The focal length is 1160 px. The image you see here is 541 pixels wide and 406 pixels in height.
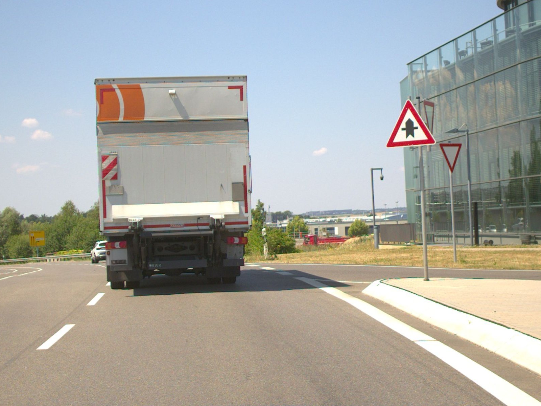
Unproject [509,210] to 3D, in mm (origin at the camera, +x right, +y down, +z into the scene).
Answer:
(10201, 312, 49347)

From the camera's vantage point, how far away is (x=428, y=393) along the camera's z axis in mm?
8794

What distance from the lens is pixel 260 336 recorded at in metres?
12.8

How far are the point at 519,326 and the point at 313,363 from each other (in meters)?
2.43

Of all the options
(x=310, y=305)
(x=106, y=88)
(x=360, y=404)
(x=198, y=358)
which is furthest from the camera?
(x=106, y=88)

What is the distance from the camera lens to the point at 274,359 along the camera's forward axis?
10.9m

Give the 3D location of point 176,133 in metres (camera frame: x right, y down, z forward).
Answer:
(-1.53, -1.12, 18.87)

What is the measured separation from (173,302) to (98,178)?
2409mm

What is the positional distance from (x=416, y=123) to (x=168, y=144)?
402 centimetres

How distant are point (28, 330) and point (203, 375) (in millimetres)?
5368

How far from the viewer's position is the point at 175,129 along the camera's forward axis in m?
18.9

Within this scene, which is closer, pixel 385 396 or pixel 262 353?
pixel 385 396

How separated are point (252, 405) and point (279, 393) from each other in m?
0.55

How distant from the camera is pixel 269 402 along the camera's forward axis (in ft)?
28.0

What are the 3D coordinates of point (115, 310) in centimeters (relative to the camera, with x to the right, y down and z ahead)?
(-228, 158, 1711)

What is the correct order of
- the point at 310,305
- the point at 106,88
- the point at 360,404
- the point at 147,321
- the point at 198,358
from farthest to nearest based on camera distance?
1. the point at 106,88
2. the point at 310,305
3. the point at 147,321
4. the point at 198,358
5. the point at 360,404

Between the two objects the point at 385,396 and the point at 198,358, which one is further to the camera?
the point at 198,358

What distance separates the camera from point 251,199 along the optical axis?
1892 centimetres

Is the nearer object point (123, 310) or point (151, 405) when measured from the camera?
point (151, 405)

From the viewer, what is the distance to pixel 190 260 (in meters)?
19.5

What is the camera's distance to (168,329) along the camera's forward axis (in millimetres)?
13971

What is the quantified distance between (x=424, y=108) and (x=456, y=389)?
32.0 ft

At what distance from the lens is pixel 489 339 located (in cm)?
1125
